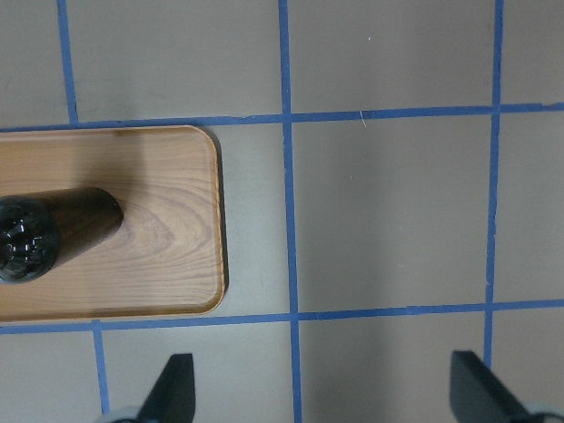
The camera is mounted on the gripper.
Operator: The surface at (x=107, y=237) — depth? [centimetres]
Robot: Around 47.6 cm.
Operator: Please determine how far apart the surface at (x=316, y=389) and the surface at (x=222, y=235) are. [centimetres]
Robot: Around 23.1 cm.
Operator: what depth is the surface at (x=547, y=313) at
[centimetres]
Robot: Around 52.2 cm.
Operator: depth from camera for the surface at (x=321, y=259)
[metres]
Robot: Around 0.510 m.
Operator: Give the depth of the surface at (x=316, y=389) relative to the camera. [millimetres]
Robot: Around 534 mm.
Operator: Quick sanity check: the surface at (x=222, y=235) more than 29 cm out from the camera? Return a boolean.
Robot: True
